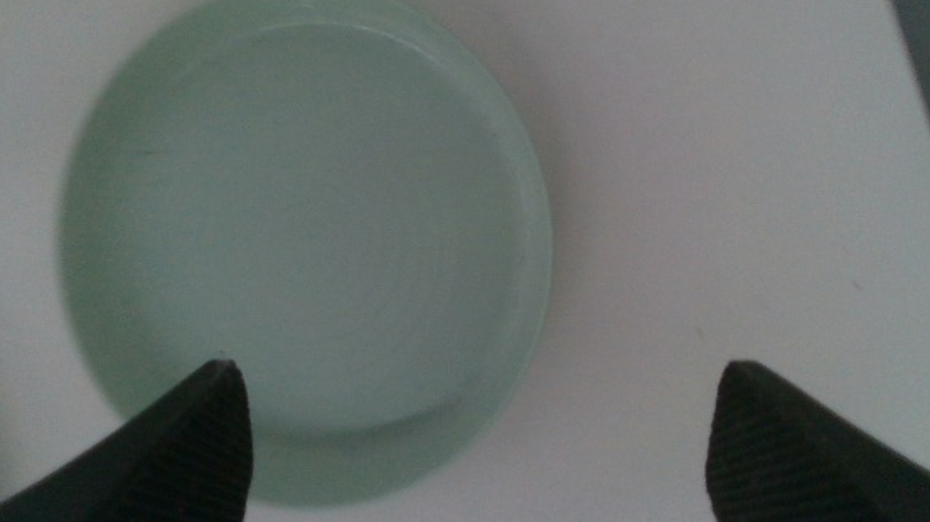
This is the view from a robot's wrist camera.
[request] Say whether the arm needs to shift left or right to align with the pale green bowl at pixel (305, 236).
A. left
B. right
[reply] A. left
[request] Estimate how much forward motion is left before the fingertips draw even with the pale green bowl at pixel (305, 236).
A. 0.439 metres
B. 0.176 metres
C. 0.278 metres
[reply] B. 0.176 metres
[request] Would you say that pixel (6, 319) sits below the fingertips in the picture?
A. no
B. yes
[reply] A. no
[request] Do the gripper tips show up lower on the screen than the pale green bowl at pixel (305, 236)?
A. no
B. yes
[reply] B. yes
